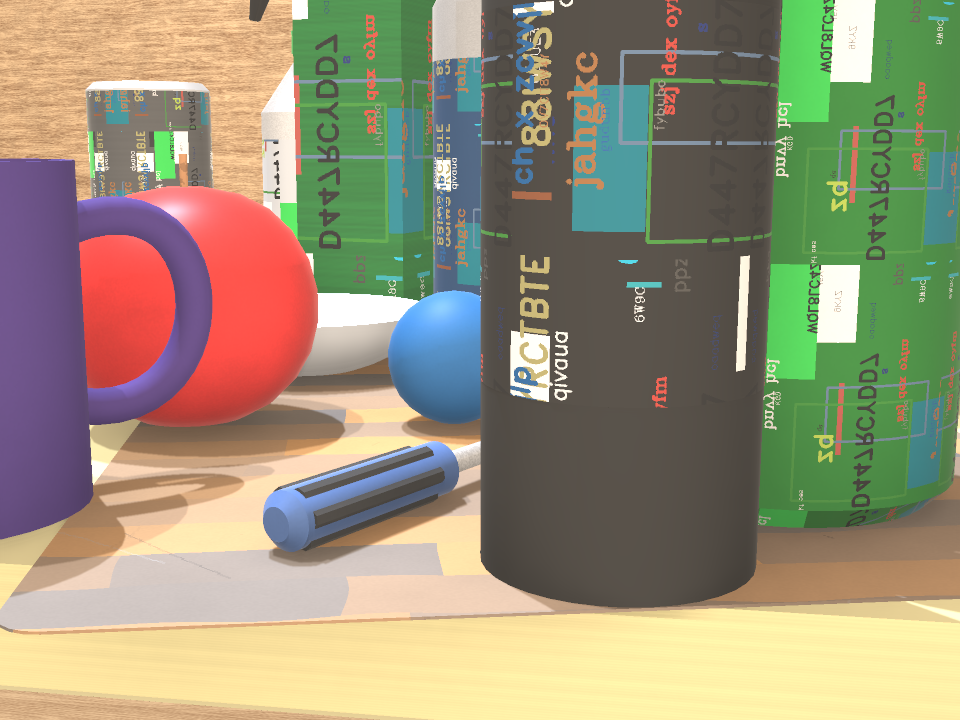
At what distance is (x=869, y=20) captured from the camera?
260 mm

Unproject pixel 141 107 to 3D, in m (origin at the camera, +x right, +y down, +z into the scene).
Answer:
(-0.178, -0.133, 0.635)

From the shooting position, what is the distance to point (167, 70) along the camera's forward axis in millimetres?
3525

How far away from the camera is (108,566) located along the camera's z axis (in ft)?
0.850

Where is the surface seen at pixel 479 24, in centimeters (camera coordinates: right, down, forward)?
(0.0, -11.7, 42.0)

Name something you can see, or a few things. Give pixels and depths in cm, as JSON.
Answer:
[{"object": "ball", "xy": [439, 357], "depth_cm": 36.9}, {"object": "screwdriver", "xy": [363, 494], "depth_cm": 27.7}]

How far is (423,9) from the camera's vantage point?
1.952 ft

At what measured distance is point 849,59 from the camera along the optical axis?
0.261 m

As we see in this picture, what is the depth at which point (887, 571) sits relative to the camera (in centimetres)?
25.7

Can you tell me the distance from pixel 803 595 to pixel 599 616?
1.64 inches

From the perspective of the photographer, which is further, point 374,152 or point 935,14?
point 374,152

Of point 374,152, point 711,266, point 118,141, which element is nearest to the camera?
point 711,266

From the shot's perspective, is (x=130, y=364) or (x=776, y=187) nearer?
(x=776, y=187)

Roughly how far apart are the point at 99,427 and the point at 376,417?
89 mm

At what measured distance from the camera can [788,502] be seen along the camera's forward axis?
279 millimetres

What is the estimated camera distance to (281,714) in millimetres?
2031

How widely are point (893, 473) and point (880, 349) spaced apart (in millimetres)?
30

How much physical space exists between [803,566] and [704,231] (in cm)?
8.1
